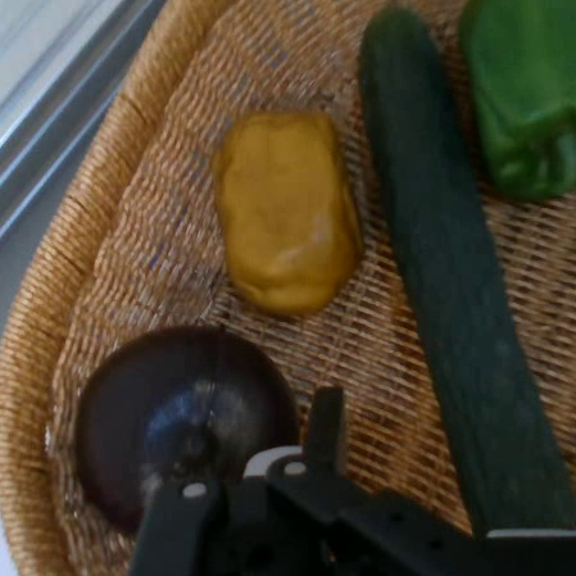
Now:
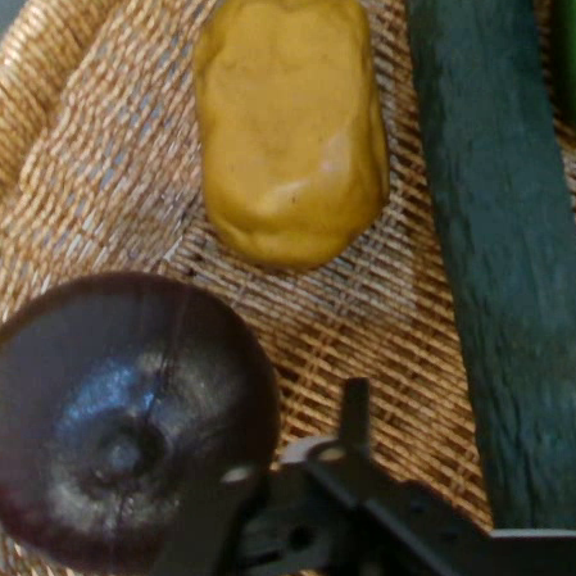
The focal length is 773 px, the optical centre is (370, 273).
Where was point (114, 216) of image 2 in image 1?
[161, 289]
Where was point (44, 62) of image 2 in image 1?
[107, 183]
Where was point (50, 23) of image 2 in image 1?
[110, 156]
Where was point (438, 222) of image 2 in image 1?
[399, 269]
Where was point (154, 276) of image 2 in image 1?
[197, 329]
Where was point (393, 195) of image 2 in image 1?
[368, 252]
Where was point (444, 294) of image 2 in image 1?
[414, 322]
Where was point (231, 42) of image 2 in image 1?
[238, 156]
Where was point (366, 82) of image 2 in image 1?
[337, 174]
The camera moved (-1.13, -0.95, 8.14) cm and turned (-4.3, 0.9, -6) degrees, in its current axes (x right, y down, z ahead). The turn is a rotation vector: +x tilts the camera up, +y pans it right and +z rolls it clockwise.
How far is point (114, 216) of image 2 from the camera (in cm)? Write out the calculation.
Same point in image 1: (161, 289)
Lens distortion: small
With the camera's turn undone = (161, 289) rotated by (4.3, -0.9, 6) degrees = (150, 208)
Disparity in x = 150 - 114 = 36 px
Pixels from centre = 150 - 370 = -220 px
Depth = (focal length × move right - pixels from centre × move ahead) / disparity = (773 × (-1.13) - (-220) × 8.14) / 36 = (-873.49 - (-1790.8)) / 36 = 917.31 / 36 = 25.5 cm
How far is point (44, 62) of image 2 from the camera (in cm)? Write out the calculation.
Same point in image 1: (107, 183)
Lens distortion: small
With the camera's turn undone = (107, 183) rotated by (4.3, -0.9, 6) degrees = (104, 95)
Disparity in x = 104 - 44 = 60 px
Pixels from centre = 104 - 370 = -266 px
Depth = (focal length × move right - pixels from centre × move ahead) / disparity = (773 × (-1.13) - (-266) × 8.14) / 60 = (-873.49 - (-2165.24)) / 60 = 1291.75 / 60 = 21.5 cm
